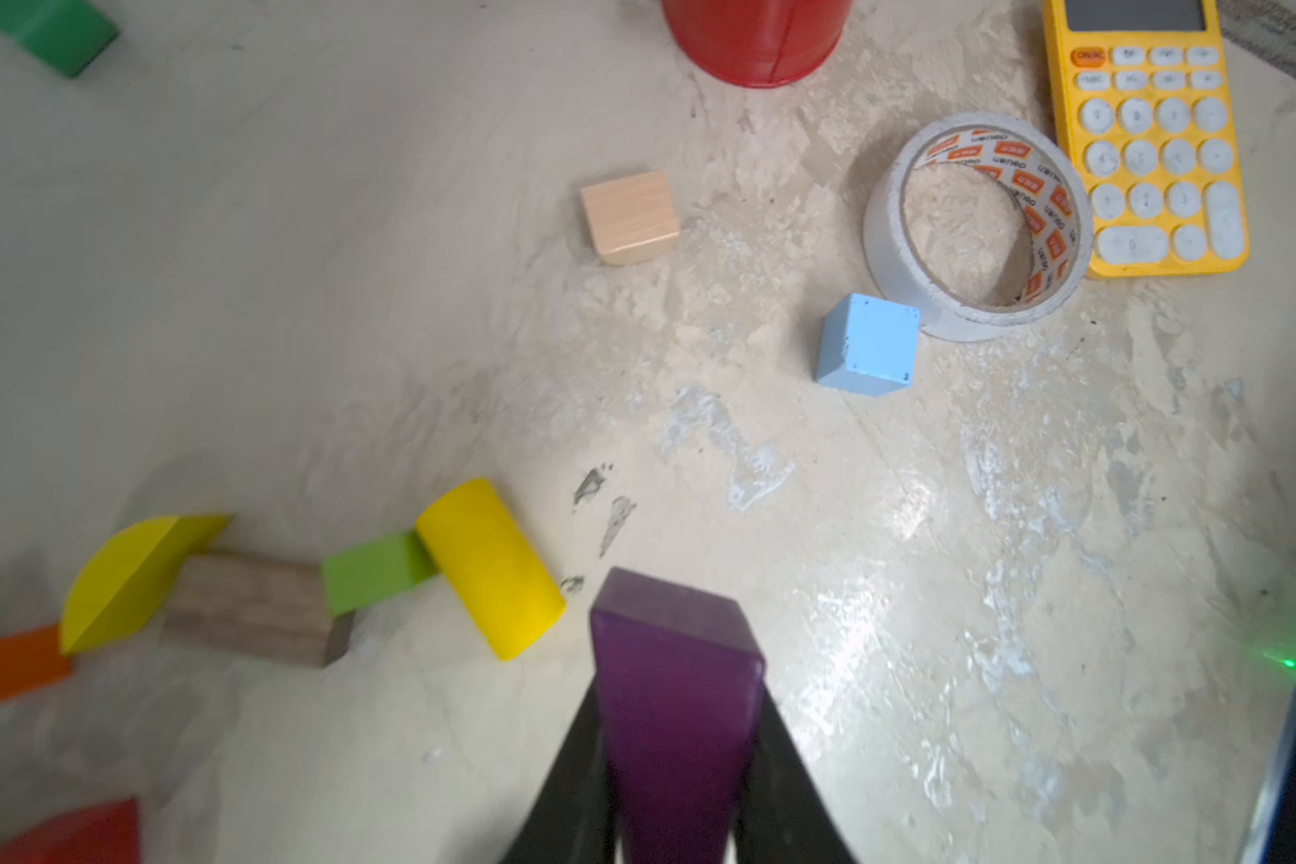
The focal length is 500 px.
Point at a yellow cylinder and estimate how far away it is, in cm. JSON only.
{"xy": [488, 569], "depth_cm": 17.3}
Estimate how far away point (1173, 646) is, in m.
0.217
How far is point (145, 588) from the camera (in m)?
0.177
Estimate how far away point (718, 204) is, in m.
0.227
